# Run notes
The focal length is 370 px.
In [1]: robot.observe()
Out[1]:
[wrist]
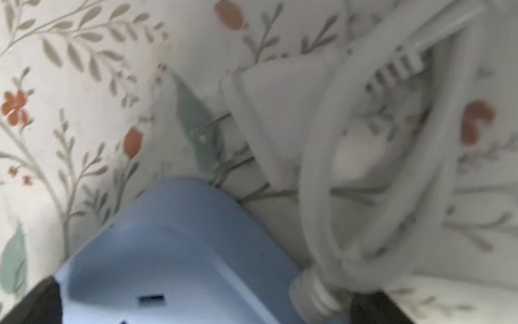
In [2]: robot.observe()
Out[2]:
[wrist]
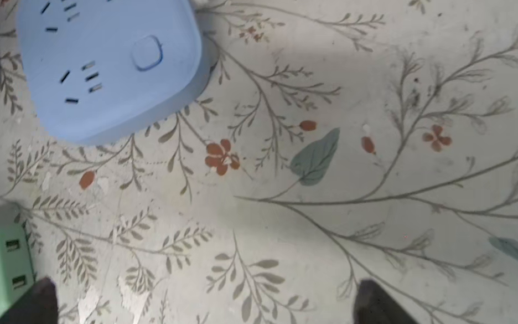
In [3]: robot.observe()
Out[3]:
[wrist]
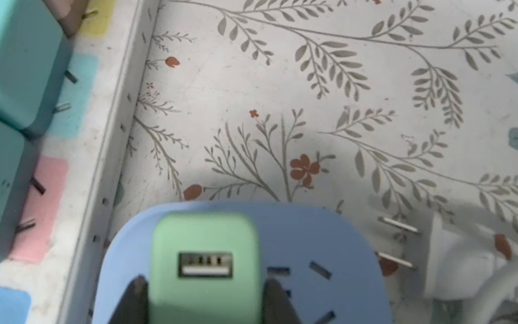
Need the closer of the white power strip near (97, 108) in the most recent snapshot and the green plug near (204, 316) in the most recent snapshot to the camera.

green plug

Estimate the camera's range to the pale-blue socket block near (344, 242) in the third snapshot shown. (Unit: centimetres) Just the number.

14.0

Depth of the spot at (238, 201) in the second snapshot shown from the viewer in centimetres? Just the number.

20.6

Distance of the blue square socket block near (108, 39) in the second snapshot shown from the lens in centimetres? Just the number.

18.3

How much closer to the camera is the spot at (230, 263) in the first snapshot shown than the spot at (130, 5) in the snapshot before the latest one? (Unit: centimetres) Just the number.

8.8

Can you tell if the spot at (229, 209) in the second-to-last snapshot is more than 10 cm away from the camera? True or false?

true

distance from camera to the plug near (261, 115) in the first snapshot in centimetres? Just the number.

10.6

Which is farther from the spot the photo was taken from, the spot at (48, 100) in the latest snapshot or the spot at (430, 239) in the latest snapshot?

spot at (430, 239) in the latest snapshot

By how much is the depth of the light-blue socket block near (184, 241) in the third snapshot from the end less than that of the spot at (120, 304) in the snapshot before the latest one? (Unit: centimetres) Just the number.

11.2

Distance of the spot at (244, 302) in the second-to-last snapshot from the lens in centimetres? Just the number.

20.4

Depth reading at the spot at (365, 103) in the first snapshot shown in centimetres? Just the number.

10.4

